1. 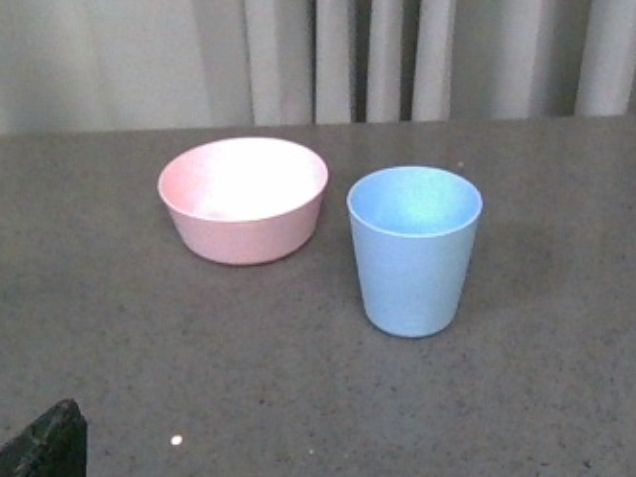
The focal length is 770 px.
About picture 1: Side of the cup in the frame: right.
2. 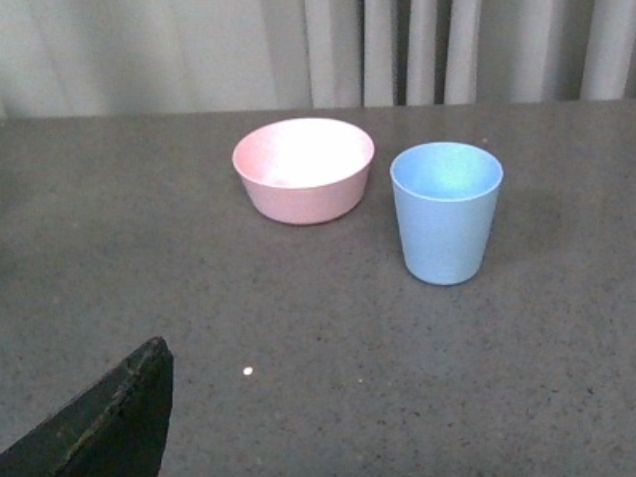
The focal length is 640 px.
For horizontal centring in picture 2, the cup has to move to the left.
